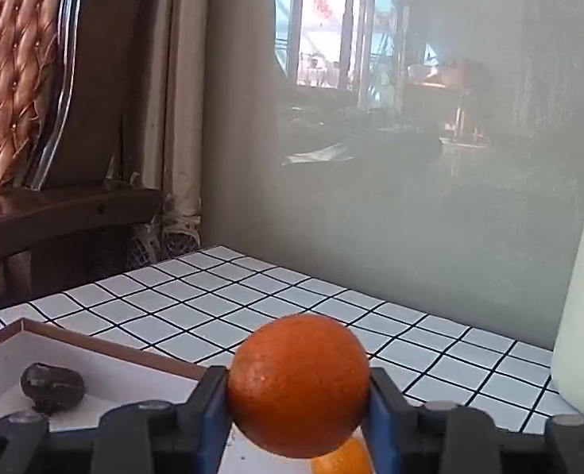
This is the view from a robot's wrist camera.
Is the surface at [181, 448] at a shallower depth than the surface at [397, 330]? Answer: yes
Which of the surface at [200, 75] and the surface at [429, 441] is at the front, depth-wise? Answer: the surface at [429, 441]
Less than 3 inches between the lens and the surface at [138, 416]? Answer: no
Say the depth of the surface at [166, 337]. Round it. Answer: about 19 inches
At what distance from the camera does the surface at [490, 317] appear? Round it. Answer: about 23 inches
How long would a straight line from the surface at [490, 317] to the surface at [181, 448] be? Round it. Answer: about 21 inches
